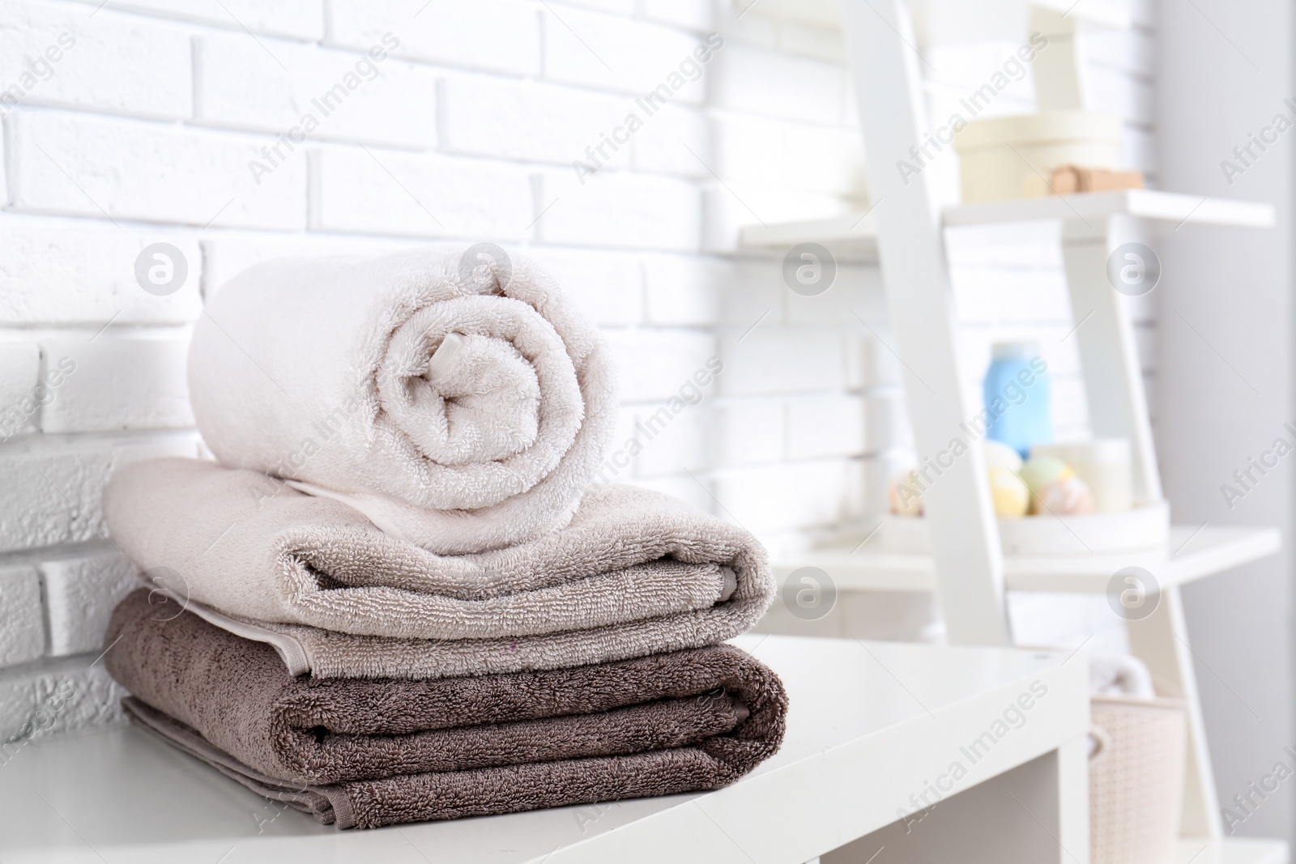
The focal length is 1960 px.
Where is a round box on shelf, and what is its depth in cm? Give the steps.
Location: (1049, 533)
Edge pixels: (878, 538), (1168, 530)
Apparent size = √((1168 − 878)² + (538 − 530)²) = 290 px
Physical size ≈ 25.9 cm
Distance from the camera = focal length × physical size ÷ apparent size = 1960 × 25.9 ÷ 290 = 175.0 cm
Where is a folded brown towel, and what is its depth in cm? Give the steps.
Location: (446, 725)
Edge pixels: (130, 708), (778, 745)
Apparent size = √((778 − 130)² + (745 − 708)²) = 649 px
Physical size ≈ 35.6 cm
Distance from the camera = focal length × physical size ÷ apparent size = 1960 × 35.6 ÷ 649 = 107.5 cm
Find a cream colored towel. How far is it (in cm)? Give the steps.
Location: (425, 593)
Edge pixels: (114, 537), (768, 598)
Apparent size = √((768 − 114)² + (598 − 537)²) = 657 px
Physical size ≈ 36.7 cm
Distance from the camera = focal length × physical size ÷ apparent size = 1960 × 36.7 ÷ 657 = 109.5 cm
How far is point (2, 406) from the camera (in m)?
1.25
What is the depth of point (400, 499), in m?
1.09
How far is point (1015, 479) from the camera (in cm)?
176.5
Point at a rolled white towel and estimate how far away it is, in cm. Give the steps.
Location: (410, 391)
Edge pixels: (192, 345), (612, 427)
Apparent size = √((612 − 192)² + (427 − 345)²) = 428 px
Physical size ≈ 23.8 cm
Distance from the camera = focal length × physical size ÷ apparent size = 1960 × 23.8 ÷ 428 = 109.0 cm
